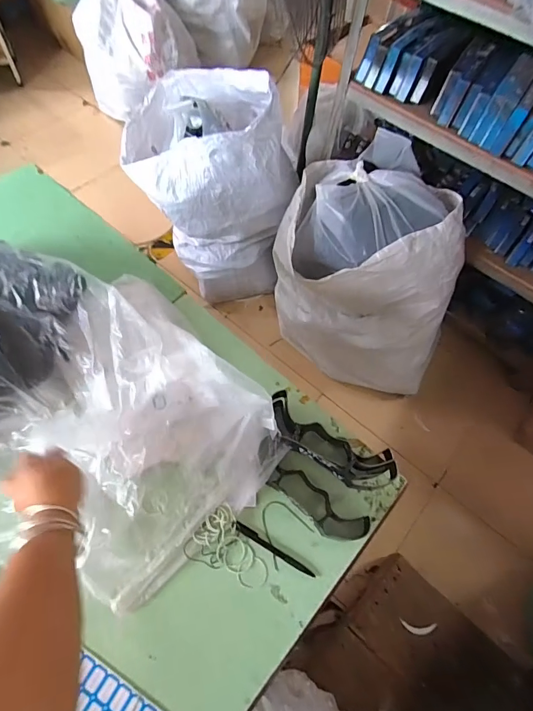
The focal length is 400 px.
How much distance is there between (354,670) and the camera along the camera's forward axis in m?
1.047

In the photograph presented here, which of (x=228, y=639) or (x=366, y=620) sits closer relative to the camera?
(x=228, y=639)

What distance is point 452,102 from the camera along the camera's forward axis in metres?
1.022

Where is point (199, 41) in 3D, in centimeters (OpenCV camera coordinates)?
(-34.3, -160.6, 206.7)

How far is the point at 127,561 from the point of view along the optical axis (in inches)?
21.95

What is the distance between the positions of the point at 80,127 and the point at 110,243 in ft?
5.310

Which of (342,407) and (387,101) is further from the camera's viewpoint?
(342,407)

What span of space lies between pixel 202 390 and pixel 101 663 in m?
0.381

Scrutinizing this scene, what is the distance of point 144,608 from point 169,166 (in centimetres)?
119.3

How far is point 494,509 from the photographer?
1.290 meters

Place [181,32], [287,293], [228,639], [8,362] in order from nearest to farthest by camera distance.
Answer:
[228,639] → [8,362] → [287,293] → [181,32]

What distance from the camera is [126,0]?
1676 mm

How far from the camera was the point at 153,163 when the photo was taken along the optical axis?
127.1 cm

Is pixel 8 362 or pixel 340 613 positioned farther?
pixel 340 613

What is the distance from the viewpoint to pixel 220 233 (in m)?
1.413

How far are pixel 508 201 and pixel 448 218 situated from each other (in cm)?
29.1

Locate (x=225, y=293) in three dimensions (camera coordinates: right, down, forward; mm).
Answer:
(-164, -246, 1610)

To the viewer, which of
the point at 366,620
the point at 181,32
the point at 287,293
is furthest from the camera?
the point at 181,32

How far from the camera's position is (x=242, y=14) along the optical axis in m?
1.934

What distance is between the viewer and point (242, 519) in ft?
1.969

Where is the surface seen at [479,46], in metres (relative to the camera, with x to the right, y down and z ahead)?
(0.554, -0.803, 1.050)

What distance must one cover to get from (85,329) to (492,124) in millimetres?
1035

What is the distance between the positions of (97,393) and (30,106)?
2223mm
